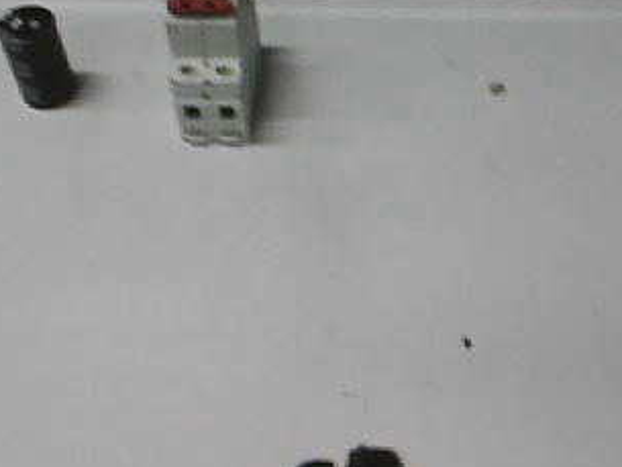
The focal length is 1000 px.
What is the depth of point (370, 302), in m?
0.45
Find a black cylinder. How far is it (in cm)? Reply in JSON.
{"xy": [29, 33], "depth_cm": 50.7}
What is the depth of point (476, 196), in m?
0.49
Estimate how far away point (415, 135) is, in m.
0.52
